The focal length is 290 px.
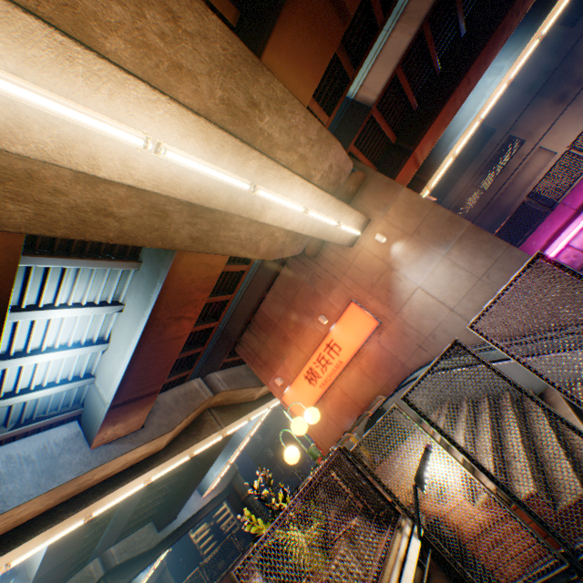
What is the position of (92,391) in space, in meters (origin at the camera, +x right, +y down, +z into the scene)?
(-7.69, 3.85, 11.26)

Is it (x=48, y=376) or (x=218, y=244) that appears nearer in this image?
(x=218, y=244)

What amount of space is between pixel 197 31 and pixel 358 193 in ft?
32.0

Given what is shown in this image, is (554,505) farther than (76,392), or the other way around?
(76,392)

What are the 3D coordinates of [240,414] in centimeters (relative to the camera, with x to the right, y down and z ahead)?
(-320, 782, 1847)

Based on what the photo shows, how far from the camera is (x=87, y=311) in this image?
8.96 metres

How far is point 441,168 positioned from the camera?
2006 centimetres

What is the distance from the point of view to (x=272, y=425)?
47.0m

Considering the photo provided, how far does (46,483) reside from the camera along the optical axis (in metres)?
9.86

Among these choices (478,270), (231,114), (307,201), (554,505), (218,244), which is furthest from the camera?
(478,270)

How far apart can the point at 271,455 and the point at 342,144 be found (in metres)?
48.2

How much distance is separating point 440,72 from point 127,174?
658 inches

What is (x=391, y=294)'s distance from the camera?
41.5ft

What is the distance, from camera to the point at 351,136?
13492 mm

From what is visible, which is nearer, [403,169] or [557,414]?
[557,414]

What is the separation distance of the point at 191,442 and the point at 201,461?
11.7m

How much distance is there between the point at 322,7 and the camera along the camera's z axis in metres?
6.82

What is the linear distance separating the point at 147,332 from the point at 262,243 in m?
4.79

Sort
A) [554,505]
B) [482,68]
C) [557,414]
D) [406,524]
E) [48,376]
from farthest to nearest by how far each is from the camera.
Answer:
[482,68], [48,376], [406,524], [554,505], [557,414]

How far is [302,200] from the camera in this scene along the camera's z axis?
8.49 metres

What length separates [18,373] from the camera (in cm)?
904

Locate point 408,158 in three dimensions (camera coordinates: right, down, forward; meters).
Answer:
(6.19, -7.06, 15.41)

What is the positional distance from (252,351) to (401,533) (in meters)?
13.4
